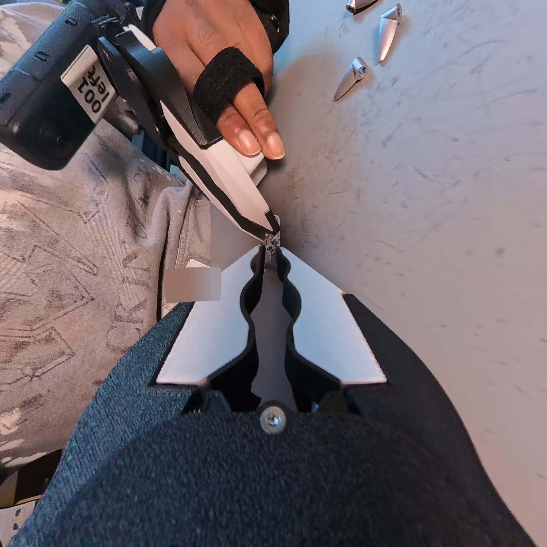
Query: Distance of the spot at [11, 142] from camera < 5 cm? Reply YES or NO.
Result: NO.
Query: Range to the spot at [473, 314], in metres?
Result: 0.088
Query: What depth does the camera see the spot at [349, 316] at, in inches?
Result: 3.4
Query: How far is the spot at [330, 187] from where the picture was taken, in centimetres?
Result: 14.8
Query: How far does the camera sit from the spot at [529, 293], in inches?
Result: 3.0
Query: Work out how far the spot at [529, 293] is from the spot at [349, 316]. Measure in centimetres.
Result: 5.9
